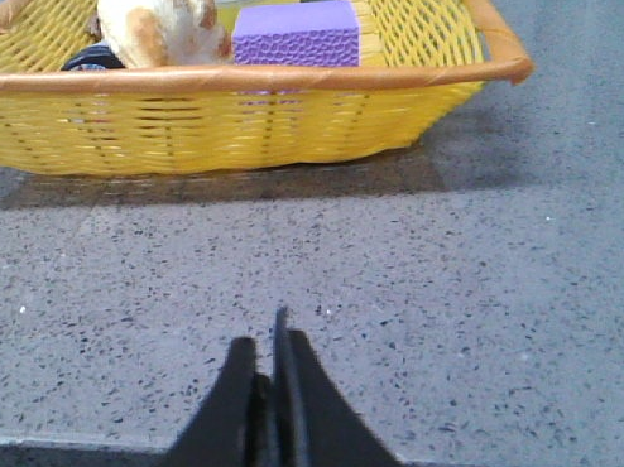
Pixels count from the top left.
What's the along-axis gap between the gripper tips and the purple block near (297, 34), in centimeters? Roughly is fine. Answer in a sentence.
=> In the gripper's forward direction, the gap from the tips to the purple block near (297, 34) measures 20 cm.
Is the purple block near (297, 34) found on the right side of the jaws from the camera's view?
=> yes
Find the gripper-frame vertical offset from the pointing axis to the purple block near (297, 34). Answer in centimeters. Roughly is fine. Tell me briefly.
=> The gripper should go 5 cm up.
